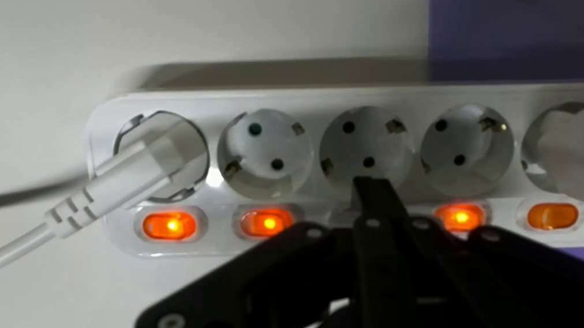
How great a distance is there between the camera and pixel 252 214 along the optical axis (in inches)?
7.14

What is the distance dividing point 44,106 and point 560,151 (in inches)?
8.90

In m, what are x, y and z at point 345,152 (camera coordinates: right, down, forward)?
(0.024, -0.005, 0.192)

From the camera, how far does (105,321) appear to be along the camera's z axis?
9.20 inches

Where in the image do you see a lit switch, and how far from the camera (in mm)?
(169, 226), 182 mm

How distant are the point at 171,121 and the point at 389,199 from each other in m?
0.089

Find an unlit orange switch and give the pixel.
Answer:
(553, 216)

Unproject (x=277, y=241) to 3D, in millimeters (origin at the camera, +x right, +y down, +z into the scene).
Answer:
(-4, 21, 117)

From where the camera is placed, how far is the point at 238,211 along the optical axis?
181 mm

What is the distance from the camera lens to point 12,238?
8.74 inches

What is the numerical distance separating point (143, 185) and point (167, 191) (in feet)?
0.058

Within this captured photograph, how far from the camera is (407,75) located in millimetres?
206

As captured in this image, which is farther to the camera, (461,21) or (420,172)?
(461,21)

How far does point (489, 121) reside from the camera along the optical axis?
0.601 feet

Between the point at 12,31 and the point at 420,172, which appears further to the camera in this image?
the point at 12,31

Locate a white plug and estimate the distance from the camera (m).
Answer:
(134, 174), 0.155 m

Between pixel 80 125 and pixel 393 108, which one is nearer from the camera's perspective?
pixel 393 108

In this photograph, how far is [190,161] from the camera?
0.549ft

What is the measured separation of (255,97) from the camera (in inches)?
6.59

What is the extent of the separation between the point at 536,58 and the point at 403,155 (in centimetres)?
9.0
